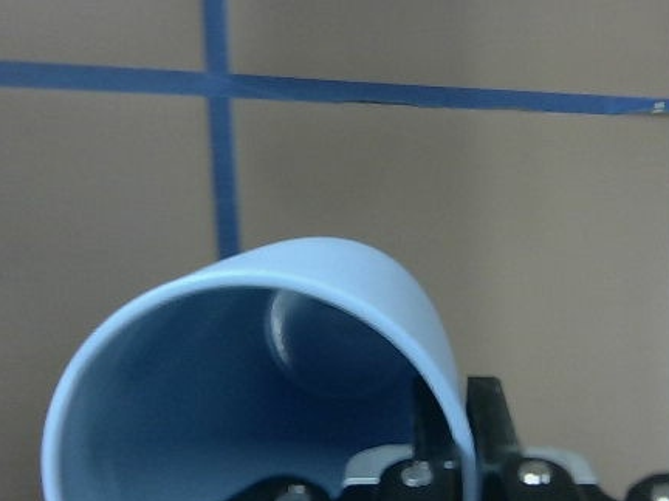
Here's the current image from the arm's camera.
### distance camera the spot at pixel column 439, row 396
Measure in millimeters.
131 mm

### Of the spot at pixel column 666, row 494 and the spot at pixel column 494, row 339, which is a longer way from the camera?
the spot at pixel column 494, row 339

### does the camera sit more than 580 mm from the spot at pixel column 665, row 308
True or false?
false

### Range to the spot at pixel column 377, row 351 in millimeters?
244 mm

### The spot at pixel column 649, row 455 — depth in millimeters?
328 mm

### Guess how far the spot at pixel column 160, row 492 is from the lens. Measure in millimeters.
172 mm

